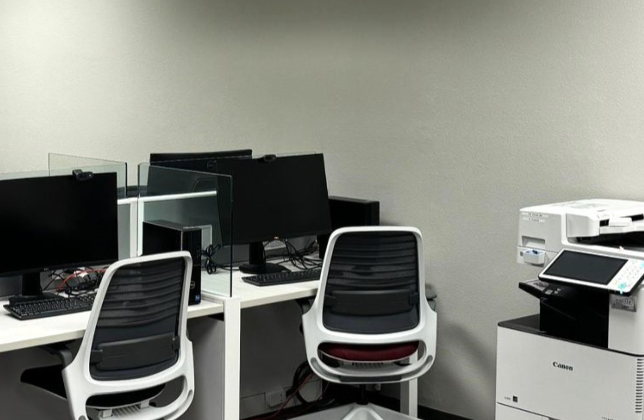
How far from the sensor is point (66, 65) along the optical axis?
6776 millimetres

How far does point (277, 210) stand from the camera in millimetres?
4872

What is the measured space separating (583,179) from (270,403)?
1.74 metres

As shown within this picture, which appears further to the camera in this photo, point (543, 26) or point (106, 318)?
point (543, 26)

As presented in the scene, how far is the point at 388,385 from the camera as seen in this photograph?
531 centimetres

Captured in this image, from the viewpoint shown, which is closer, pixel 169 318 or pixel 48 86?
pixel 169 318

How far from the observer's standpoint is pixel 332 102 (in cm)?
539

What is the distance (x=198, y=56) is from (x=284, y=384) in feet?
5.87

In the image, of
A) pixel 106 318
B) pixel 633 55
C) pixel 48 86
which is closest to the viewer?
pixel 106 318

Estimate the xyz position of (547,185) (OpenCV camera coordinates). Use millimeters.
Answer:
(891, -94, 4663)

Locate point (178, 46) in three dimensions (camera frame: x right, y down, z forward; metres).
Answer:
(-0.75, -0.86, 6.08)

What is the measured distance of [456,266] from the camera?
4.99m

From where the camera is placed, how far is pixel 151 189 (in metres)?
4.67

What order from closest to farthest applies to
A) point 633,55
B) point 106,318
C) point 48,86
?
point 106,318 < point 633,55 < point 48,86

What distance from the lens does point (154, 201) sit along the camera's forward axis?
4.54 m

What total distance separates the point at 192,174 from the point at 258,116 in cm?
122

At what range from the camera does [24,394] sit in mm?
4276

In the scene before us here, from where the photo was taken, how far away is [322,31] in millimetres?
5400

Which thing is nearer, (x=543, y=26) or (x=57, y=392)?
(x=57, y=392)

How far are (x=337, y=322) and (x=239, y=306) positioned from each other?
1.42ft

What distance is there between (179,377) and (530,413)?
120 cm

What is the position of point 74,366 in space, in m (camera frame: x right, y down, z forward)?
(-0.78, 0.49, 3.61)

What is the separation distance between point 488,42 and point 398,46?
18.2 inches
